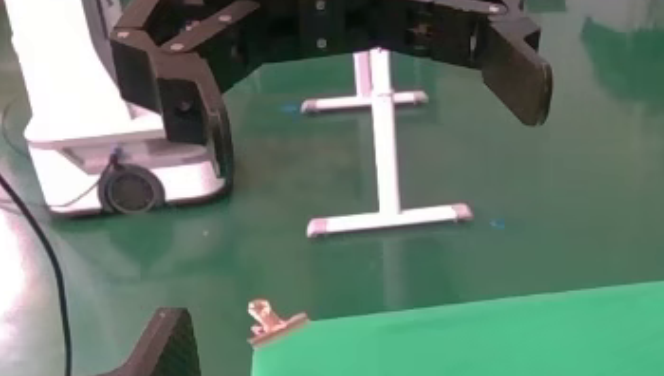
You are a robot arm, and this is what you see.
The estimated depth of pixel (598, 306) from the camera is 96.5 cm.
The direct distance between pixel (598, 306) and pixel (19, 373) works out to 78.4 cm.
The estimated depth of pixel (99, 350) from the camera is 116.9 cm.
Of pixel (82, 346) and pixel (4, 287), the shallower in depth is pixel (82, 346).
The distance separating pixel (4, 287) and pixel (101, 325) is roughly 24.7 cm.
